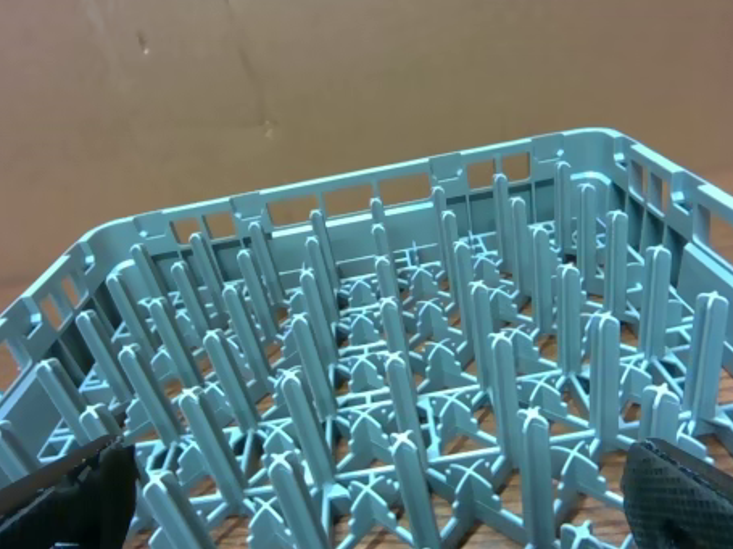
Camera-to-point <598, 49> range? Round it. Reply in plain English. It's 0.52 m away.
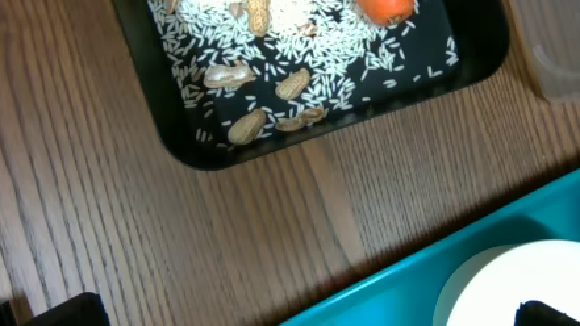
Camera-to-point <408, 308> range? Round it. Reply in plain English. It's 0.25 m away.
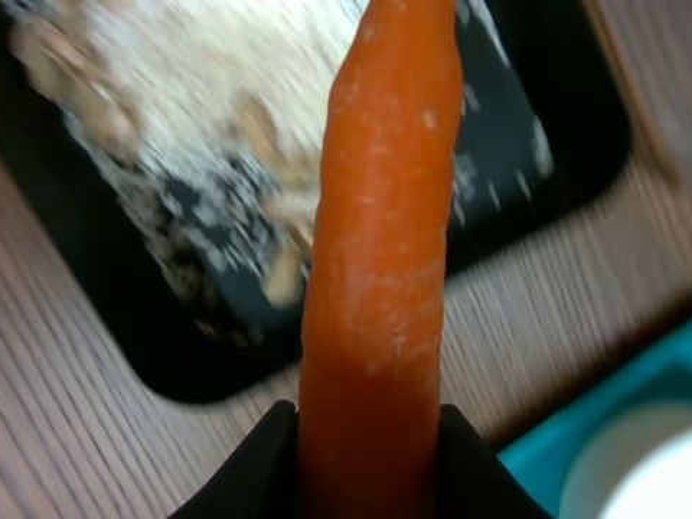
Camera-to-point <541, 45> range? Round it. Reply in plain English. It's 0.17 m away.
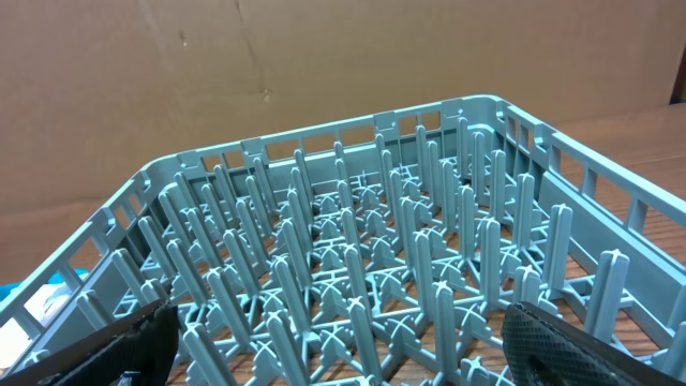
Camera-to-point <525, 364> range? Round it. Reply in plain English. It's 0.08 m away.
